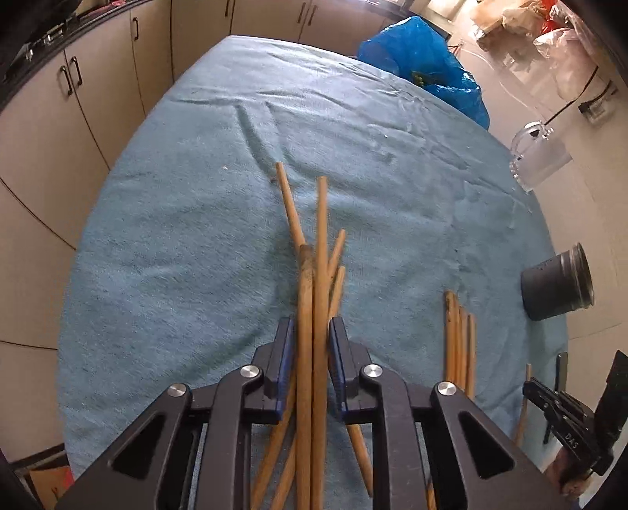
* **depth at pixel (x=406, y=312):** 16 cm.
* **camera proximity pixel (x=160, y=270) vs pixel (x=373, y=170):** Pixel (x=160, y=270).
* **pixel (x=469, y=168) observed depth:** 27 cm.
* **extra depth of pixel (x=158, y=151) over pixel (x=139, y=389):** 5 cm.
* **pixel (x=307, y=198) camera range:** 17 cm.
